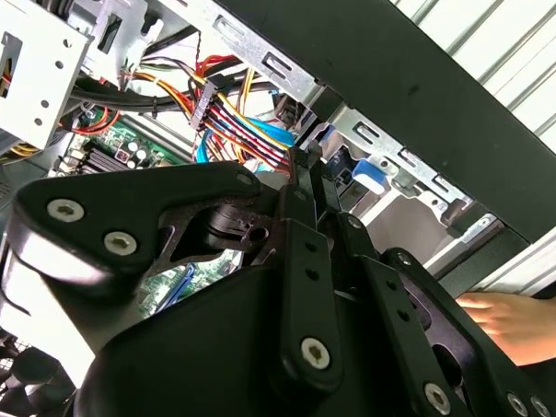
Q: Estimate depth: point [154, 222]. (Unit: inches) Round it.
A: 3 in or so.
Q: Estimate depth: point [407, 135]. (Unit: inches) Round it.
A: 6 in or so.
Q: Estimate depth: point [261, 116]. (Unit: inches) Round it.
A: 13 in or so.
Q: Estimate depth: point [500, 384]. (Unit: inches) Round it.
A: 3 in or so.
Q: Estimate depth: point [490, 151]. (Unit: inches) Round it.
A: 6 in or so.
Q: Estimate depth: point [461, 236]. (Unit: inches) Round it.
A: 7 in or so.
